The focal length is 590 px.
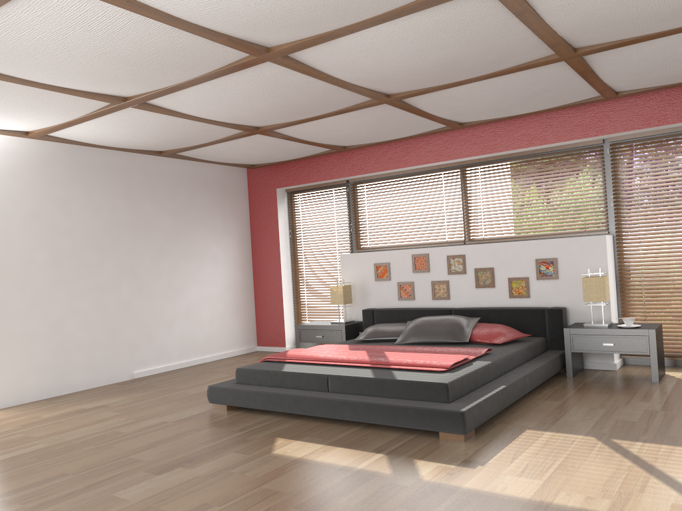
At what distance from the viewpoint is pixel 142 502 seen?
2.85 m

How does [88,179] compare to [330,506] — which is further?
[88,179]

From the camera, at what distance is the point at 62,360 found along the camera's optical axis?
223 inches

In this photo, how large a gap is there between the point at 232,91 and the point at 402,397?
2.40m

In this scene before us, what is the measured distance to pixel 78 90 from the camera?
3997 mm

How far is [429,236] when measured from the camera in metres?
6.55

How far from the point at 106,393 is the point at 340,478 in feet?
11.2

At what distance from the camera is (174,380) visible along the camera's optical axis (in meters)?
6.02

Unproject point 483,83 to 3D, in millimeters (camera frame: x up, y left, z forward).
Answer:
(1275, -1053, 4374)

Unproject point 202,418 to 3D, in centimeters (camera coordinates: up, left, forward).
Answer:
(-122, 103, 440)

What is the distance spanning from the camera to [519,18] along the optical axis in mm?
3212

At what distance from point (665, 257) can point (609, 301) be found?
24.5 inches

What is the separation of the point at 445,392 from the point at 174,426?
1958mm

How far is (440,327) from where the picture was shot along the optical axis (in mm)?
5338

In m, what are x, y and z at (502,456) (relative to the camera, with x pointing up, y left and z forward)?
(-1.08, -0.87, 3.19)

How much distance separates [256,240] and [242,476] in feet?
16.1

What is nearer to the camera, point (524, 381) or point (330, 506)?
point (330, 506)

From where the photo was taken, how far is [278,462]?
3.31 metres

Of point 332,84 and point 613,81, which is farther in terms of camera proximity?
point 613,81

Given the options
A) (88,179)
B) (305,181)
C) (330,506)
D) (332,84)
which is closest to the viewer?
(330,506)

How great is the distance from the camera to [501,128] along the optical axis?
231 inches

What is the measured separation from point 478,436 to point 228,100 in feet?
9.43

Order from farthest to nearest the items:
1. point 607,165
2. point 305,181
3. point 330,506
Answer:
point 305,181 → point 607,165 → point 330,506
